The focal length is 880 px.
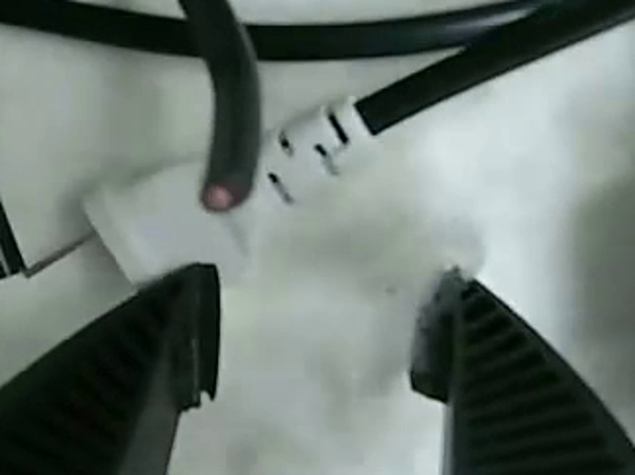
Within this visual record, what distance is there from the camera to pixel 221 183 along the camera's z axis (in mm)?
104

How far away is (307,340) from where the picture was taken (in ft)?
0.441

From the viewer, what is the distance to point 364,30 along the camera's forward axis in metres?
0.116

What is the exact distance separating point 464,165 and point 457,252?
0.013 meters

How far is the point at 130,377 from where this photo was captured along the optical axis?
0.105m

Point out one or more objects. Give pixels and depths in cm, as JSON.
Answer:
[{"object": "white plug", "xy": [162, 226], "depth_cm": 12.8}]

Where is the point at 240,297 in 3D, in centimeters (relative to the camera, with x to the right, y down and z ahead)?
(-1.2, 0.9, 13.3)

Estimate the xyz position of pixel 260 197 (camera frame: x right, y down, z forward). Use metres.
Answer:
(-0.008, -0.006, 0.127)

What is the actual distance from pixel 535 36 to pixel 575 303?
40 millimetres

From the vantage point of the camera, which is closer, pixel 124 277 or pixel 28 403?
pixel 28 403

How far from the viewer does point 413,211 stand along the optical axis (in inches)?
4.99

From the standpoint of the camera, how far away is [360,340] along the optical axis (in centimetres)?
13.4

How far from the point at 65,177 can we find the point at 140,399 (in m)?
0.042

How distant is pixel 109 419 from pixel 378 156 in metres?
0.052

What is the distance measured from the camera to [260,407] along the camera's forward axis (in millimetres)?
138

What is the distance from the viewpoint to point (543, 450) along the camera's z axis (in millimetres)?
97

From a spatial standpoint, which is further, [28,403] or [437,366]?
[437,366]
